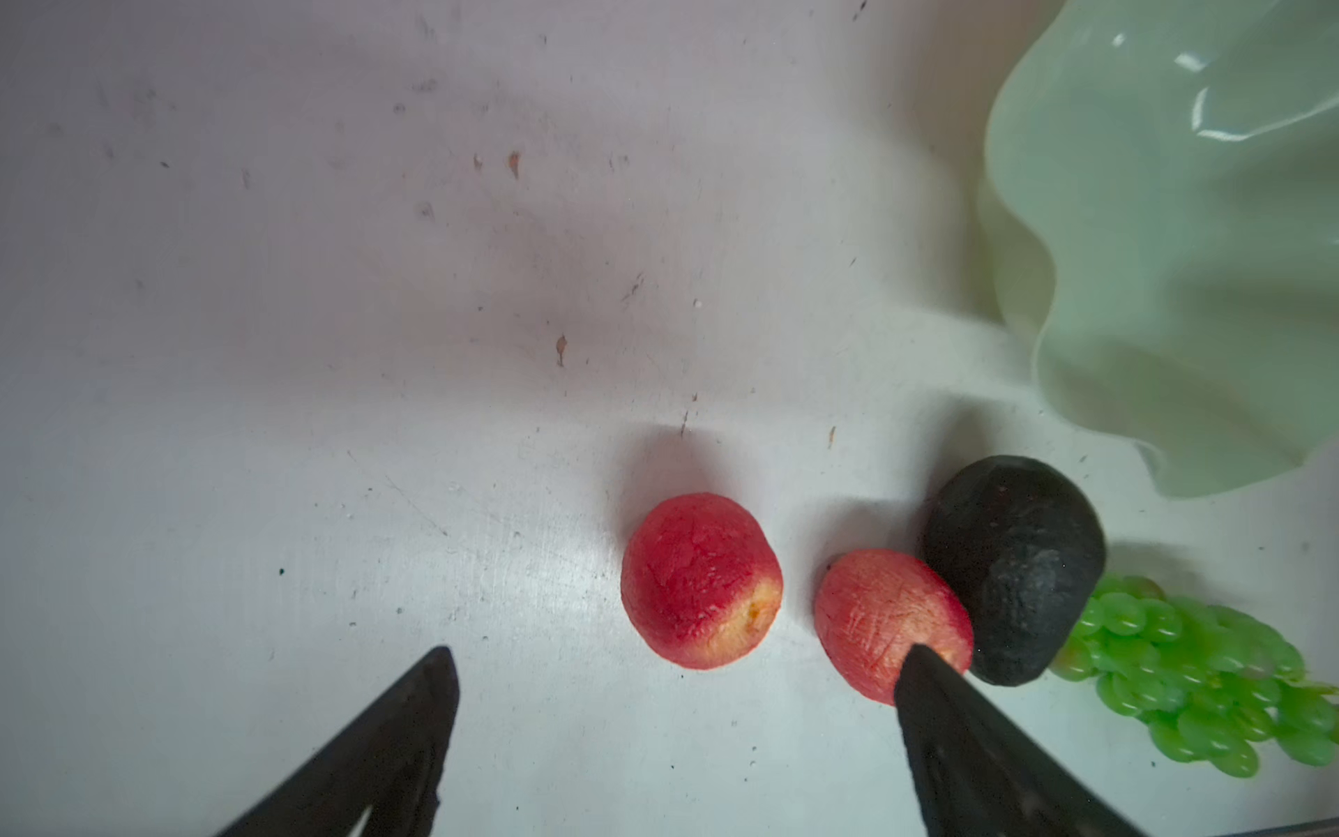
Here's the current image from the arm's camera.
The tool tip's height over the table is 10.0 cm.
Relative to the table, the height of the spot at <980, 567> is 3.9 cm.
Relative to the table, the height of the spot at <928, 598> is 4.0 cm.
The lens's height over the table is 18.5 cm.
